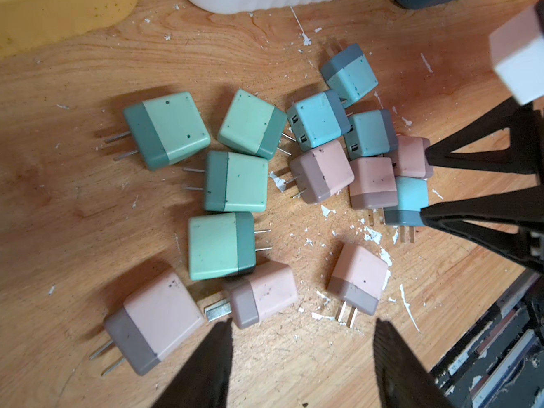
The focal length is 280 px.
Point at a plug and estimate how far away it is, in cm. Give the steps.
Position in the image: (236, 182)
Opposite edges: (205, 180), (267, 183)
Span in the image = √((267 − 205)² + (183 − 180)²) = 62 px
Actual span ≈ 4.5 cm
Distance from the camera = focal length × actual span / span in the image = 280 × 4.5 / 62 = 20.3 cm
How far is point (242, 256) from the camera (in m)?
0.198
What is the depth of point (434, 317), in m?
0.301
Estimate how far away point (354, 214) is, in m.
0.276
